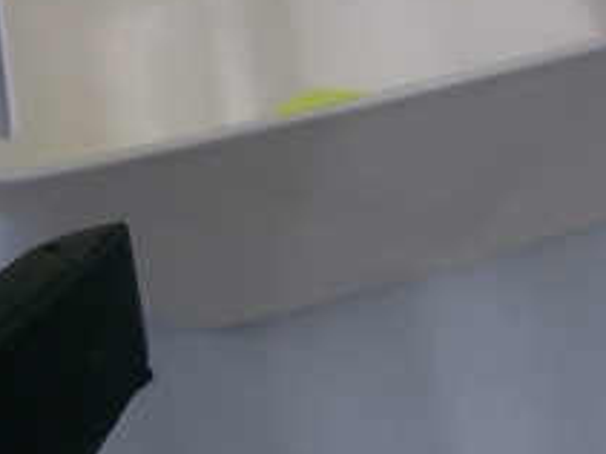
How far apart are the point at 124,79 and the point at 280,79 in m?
0.066

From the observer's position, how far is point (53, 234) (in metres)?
0.117

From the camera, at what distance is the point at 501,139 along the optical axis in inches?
5.29

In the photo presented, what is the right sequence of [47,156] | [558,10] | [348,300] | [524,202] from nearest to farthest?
[524,202], [47,156], [348,300], [558,10]

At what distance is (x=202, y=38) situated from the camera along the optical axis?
296 millimetres

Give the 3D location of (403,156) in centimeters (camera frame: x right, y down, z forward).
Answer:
(2.1, -1.5, 13.1)

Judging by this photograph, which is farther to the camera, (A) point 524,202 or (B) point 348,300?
(B) point 348,300

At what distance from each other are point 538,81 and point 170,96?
203 millimetres

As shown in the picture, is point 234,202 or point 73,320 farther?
point 234,202

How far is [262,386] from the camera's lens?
23.9 cm

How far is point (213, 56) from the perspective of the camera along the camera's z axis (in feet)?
0.963

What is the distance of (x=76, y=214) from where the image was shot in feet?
0.408

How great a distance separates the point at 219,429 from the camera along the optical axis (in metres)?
0.235

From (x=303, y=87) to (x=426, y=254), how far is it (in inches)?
4.45

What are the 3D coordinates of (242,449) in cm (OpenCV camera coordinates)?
(-2.1, 8.2, 23.1)

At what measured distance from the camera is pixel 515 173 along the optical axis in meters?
0.157

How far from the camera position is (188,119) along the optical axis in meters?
0.283

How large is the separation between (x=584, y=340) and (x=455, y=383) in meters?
0.054

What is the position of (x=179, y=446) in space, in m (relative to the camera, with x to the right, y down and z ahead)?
(-0.045, 0.081, 0.235)

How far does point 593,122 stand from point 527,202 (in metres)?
0.047

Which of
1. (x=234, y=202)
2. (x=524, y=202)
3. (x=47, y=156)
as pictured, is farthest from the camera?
(x=47, y=156)

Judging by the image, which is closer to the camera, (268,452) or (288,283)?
(288,283)

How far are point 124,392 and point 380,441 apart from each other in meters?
0.157
